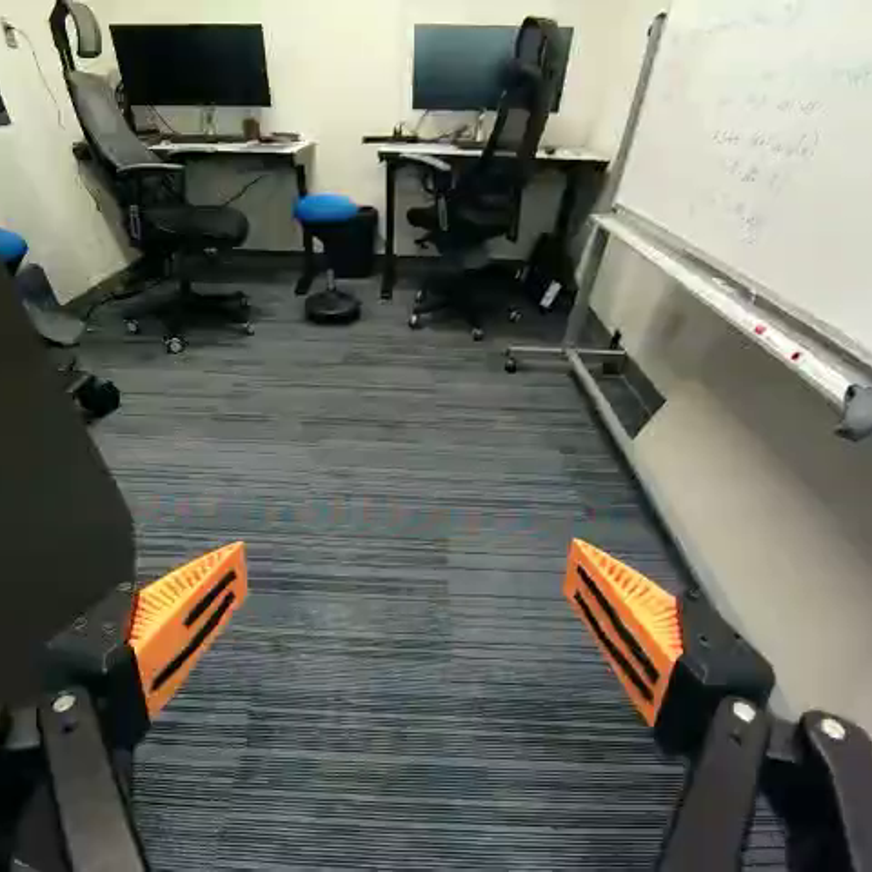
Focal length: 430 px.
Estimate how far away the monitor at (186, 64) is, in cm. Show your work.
True size ≈ 80.5 cm
Endpoints: (118, 64), (265, 66)
Size in the image = sqrt((265 - 118)^2 + (66 - 64)^2) = 147 px
Distance = focal length * true size / size in the image = 430 * 80.5 / 147 = 235.5 cm
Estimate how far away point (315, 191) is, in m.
2.915
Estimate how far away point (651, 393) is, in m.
1.805
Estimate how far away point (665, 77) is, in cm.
129.7
